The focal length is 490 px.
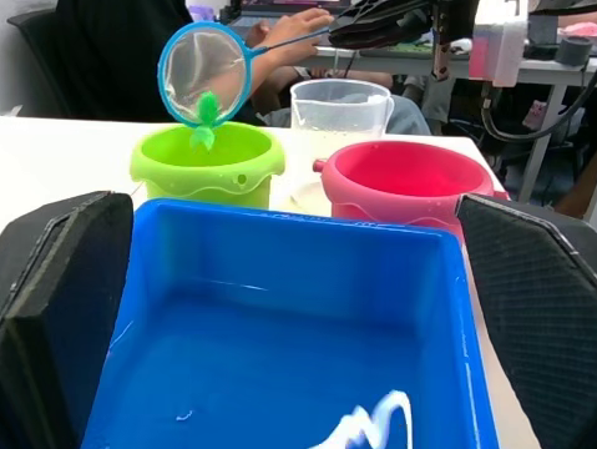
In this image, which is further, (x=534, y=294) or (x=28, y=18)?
(x=28, y=18)

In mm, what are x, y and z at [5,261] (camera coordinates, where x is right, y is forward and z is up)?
(-38, 62, -5)

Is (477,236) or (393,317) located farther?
(393,317)

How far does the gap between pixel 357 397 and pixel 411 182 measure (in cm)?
19.8

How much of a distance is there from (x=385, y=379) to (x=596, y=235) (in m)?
0.209

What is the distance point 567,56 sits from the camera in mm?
1029

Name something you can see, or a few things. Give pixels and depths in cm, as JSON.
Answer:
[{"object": "tiny bright-green toy fish", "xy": [203, 106], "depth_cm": 37.7}]

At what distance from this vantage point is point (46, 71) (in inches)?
34.47

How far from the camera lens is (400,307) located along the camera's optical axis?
0.980ft

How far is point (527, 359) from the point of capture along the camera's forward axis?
0.076 m

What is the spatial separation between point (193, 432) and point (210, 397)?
23 millimetres

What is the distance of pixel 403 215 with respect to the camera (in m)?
0.298

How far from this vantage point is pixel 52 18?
0.960 meters

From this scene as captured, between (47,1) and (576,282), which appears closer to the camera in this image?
(576,282)

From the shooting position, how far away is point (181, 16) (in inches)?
40.35

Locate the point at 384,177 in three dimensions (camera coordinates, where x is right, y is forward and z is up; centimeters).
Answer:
(6.8, 39.9, 3.8)

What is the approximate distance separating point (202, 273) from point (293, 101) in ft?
0.590

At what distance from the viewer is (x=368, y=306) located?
303mm
